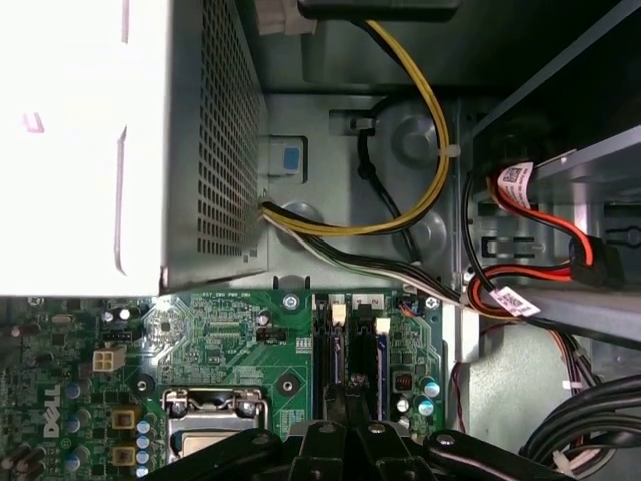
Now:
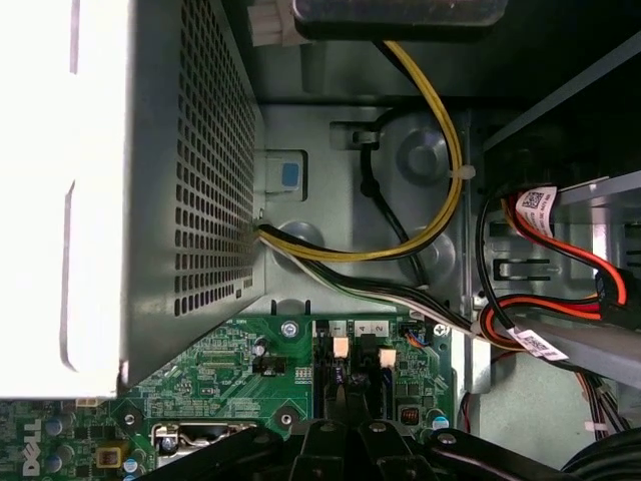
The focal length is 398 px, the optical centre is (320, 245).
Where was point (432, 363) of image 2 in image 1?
[424, 333]
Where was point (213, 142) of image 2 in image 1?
[226, 116]
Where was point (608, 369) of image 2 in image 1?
[574, 318]
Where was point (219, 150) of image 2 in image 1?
[231, 124]
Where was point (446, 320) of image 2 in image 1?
[436, 292]
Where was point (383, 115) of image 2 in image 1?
[378, 104]
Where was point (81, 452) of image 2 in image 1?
[97, 415]
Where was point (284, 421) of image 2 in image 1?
[286, 387]
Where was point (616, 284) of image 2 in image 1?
[584, 246]
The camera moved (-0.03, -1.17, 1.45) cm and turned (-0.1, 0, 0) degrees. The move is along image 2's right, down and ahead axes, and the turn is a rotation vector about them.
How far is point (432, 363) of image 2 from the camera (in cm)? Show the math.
Match in image 1: (424, 333)
Lens distortion: small
With the camera's turn undone = (424, 333) rotated by (0.1, 0, 0) degrees = (424, 332)
Shift in y = 332 − 363 = -31 px
Pixels from centre = 332 − 245 = 87 px
Depth = (focal length × move down − pixels from centre × move ahead) ÷ shift = (398 × (-1.17) − 87 × 1.45) ÷ (-31) = (-465.66 − 126.15) ÷ (-31) = -591.81 ÷ (-31) = 19.1 cm
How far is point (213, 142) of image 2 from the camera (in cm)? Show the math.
Match in image 1: (226, 116)
Lens distortion: small
With the camera's turn undone = (226, 116) rotated by (0.1, 0, 0) degrees = (226, 115)
Shift in y = 115 − 142 = -27 px
Pixels from centre = 115 − 245 = -130 px
Depth = (focal length × move down − pixels from centre × move ahead) ÷ shift = (398 × (-1.17) − (-130) × 1.45) ÷ (-27) = (-465.66 − (-188.5)) ÷ (-27) = -277.16 ÷ (-27) = 10.3 cm
